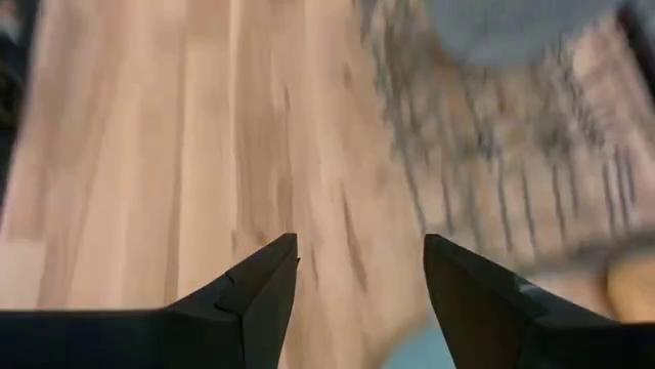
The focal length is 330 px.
| the surface at column 601, row 333 camera range | 0.045 meters. |
| the surface at column 607, row 294 camera range | 0.331 meters. |
| the surface at column 260, row 48 camera range | 0.355 meters. |
| the surface at column 607, row 77 camera range | 0.419 meters. |
| the surface at column 432, row 95 camera range | 0.362 meters. |
